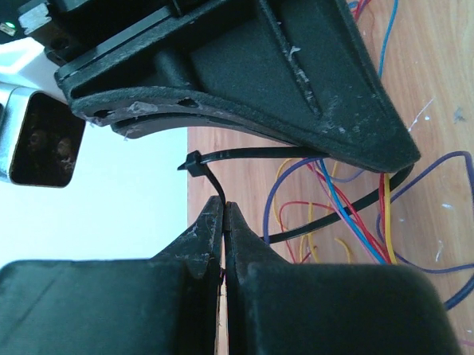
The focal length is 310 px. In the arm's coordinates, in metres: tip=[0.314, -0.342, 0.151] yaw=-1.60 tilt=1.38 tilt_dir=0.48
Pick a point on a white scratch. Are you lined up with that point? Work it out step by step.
White scratch: at (432, 99)
Spot straight below the gripper: (413, 211)
Error right in the image ≈ 0.017 m
Error up in the image ≈ 0.069 m
Image right, in the arm's axes = (cos(yaw), sin(yaw)) = (cos(-1.60), sin(-1.60)) = (-0.029, -1.000)
Image up, in the arm's axes = (-sin(yaw), cos(yaw)) = (1.000, -0.029)
Move = error right × image right + error up × image up = 0.017 × (-0.029, -1.000) + 0.069 × (1.000, -0.029) = (0.069, -0.019) m
Goal = tip + move = (0.314, -0.342) + (0.069, -0.019) = (0.383, -0.361) m
Distance to move = √(0.069² + (-0.019)²) = 0.072 m
Lined up (within 0.02 m)? 0.072 ≥ 0.02, so no
